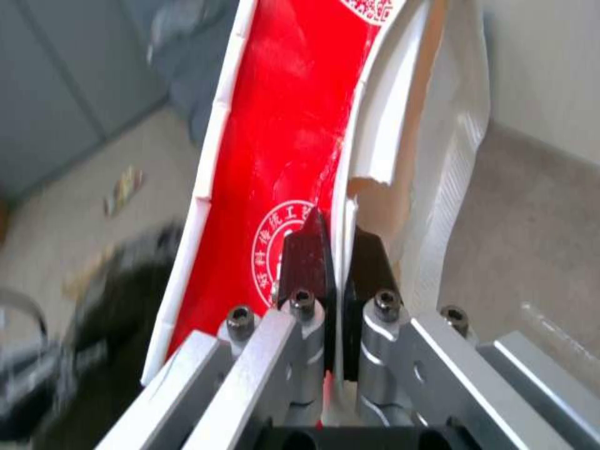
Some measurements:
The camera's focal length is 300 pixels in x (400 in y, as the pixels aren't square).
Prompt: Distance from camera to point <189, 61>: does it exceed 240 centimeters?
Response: No.

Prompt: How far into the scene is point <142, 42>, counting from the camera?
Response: 158.6 centimeters.

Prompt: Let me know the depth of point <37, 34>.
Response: 137.8 centimeters.

